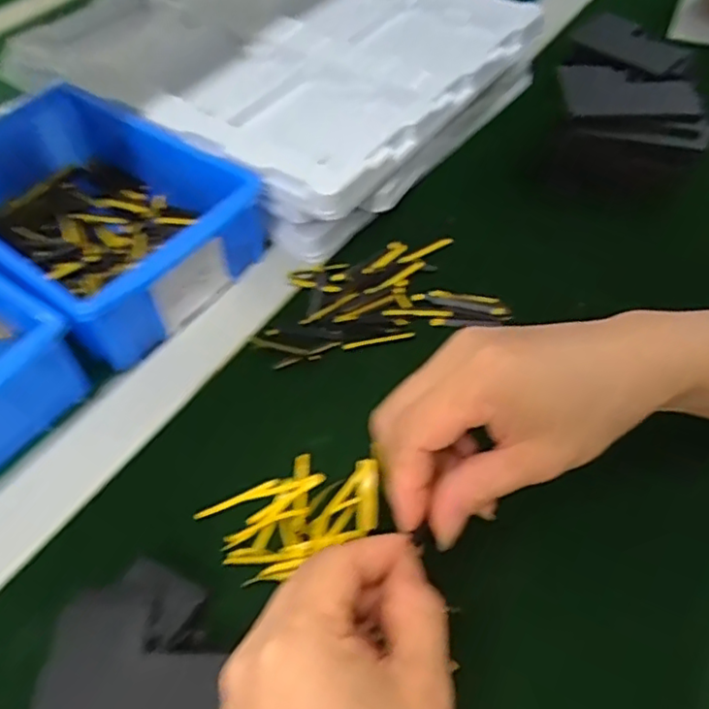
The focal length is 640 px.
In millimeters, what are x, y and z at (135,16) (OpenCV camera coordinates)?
(-184, -285, 547)

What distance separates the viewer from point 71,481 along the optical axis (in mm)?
366

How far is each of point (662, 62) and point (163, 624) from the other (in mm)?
524

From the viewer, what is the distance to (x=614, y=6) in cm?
62.2

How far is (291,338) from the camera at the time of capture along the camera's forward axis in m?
0.386

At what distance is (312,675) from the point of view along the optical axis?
7.54 inches

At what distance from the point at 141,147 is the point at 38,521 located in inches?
9.81

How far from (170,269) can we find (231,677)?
0.745 ft

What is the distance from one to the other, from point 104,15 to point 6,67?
0.091 meters

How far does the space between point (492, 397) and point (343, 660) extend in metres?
0.101

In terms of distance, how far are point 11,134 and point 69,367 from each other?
21.1cm

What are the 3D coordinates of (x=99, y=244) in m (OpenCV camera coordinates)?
(-0.167, -0.072, 0.432)

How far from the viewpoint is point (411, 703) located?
0.194 m

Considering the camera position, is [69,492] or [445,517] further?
[69,492]

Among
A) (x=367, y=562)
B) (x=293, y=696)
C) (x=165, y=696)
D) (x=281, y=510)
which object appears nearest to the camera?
(x=293, y=696)

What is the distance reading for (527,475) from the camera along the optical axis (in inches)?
9.76

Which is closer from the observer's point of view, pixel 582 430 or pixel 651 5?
pixel 582 430

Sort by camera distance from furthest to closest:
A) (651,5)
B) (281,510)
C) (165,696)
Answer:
(651,5), (281,510), (165,696)

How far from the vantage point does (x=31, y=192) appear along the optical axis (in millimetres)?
471

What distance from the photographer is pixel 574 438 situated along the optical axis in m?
0.243

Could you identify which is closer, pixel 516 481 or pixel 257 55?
pixel 516 481

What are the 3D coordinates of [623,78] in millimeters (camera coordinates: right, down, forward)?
(193, -198, 445)

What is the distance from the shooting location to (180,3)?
22.03 inches
